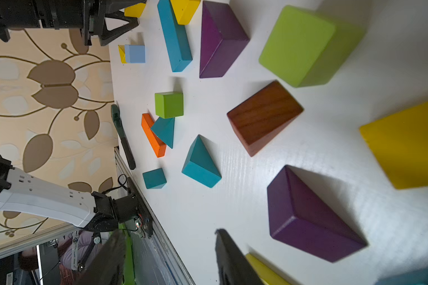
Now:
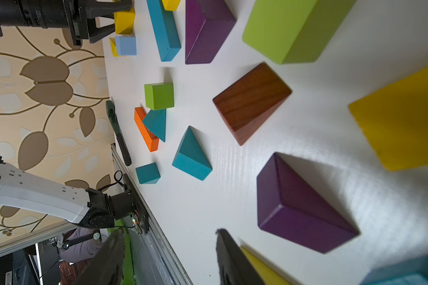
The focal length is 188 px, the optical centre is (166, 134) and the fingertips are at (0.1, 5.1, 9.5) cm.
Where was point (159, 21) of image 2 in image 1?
[171, 33]
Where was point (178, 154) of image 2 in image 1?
[188, 162]
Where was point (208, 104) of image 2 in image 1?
[219, 116]
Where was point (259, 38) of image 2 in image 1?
[275, 61]
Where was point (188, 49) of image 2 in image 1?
[203, 65]
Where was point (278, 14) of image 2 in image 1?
[294, 43]
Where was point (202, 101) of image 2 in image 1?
[211, 112]
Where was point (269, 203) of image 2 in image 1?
[281, 214]
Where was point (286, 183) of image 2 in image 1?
[297, 195]
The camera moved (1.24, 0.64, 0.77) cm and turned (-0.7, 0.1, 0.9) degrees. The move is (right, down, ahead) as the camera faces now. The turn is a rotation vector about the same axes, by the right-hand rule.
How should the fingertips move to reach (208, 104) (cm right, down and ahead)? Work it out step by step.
Match in image 1: (219, 116)
Lens distortion: small
With the camera's turn undone = (219, 116) rotated by (0.7, -0.1, -0.9) degrees = (218, 113)
Disparity in x = 218 - 208 = 10 px
Pixels from centre = 218 - 166 = 52 px
Depth = (focal length * move right - pixels from centre * move ahead) / disparity = (188 * 1.24 - 52 * 0.77) / 10 = (233.12 - 40.04) / 10 = 193.08 / 10 = 19.3 cm
Right of the camera ~ 4.3 cm
Down from the camera ~ -2.8 cm
From the fingertips = (right, down, depth) - fingertips = (4.3, -2.8, 19.3) - (0.1, 5.1, 9.5) = (4.2, -7.9, 9.8) cm
Between the fingers? no
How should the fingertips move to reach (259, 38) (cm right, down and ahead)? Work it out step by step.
Match in image 1: (275, 61)
Lens distortion: small
With the camera's turn undone = (275, 61) rotated by (0.7, -0.1, -0.9) degrees = (274, 57)
Disparity in y = 57 - 38 = 19 px
Pixels from centre = 57 - 134 = -77 px
Depth = (focal length * move down - pixels from centre * move ahead) / disparity = (188 * 0.64 - (-77) * 0.77) / 19 = (120.32 - (-59.29)) / 19 = 179.61 / 19 = 9.5 cm
Right of the camera ~ 4.6 cm
Down from the camera ~ -4.5 cm
From the fingertips = (right, down, depth) - fingertips = (4.6, -4.5, 9.5) - (0.1, 5.1, 9.5) = (4.5, -9.6, 0.0) cm
Between the fingers? no
